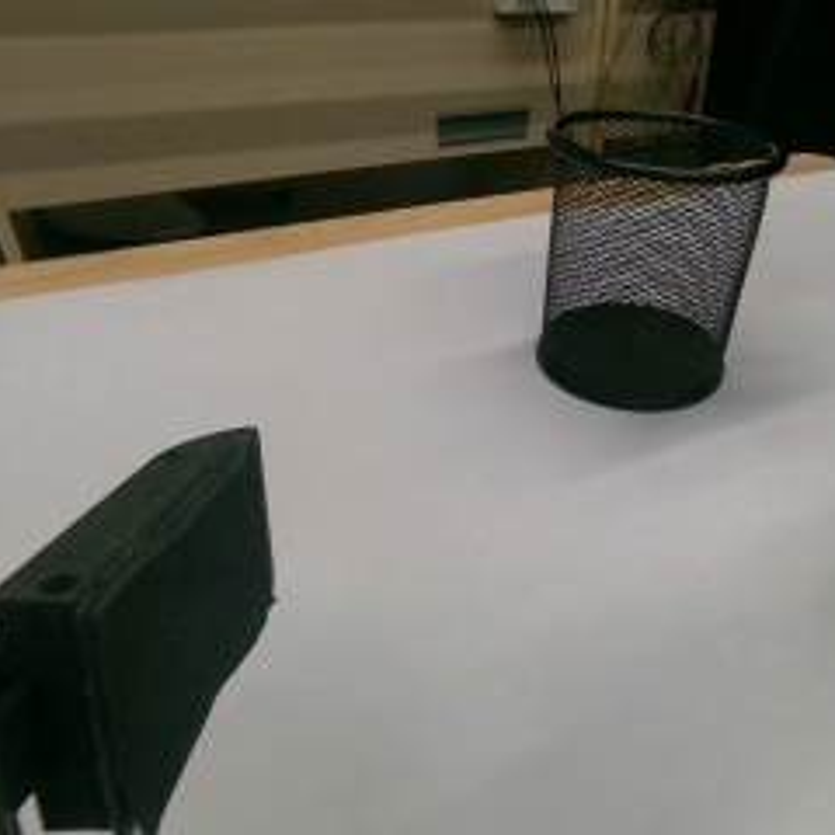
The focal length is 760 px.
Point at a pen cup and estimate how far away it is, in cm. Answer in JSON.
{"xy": [662, 175], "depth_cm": 25.4}
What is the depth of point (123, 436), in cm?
28.1
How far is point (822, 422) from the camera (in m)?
0.306
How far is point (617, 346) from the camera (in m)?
0.297
